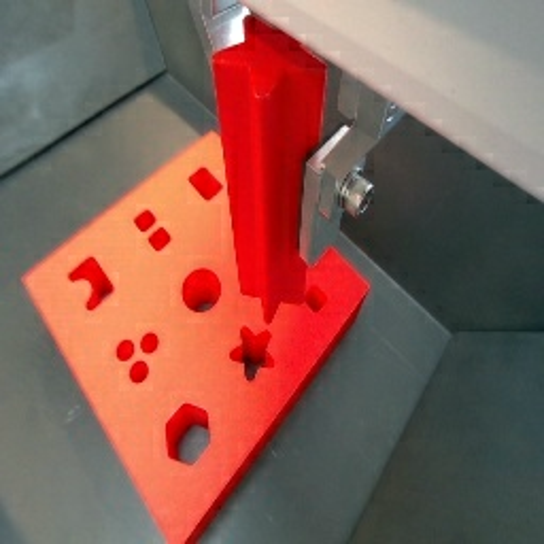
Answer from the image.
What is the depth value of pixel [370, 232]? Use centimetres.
Its depth is about 37.2 cm.
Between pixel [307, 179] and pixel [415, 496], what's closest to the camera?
Pixel [307, 179] is closer to the camera.
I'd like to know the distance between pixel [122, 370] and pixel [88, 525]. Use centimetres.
Approximately 9.9 cm.
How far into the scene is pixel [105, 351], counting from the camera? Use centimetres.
I'd estimate 27.7 cm.
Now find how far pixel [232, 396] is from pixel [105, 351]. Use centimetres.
Close to 11.2 cm.
